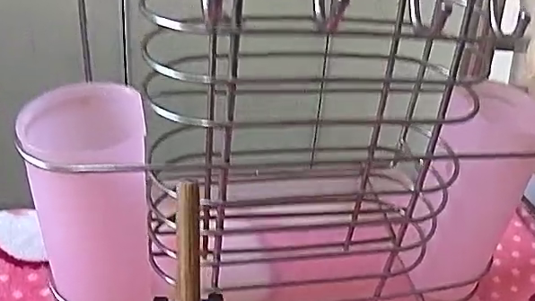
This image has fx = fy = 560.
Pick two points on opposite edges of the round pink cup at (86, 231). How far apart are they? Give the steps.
Real size ≈ 5.2 cm
Edges: (43, 238), (148, 222)
Size in the image = √((148 - 43)² + (238 - 222)²) = 106 px
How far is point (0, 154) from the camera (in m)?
1.079
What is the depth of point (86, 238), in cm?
26.1
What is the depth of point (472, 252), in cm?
29.4
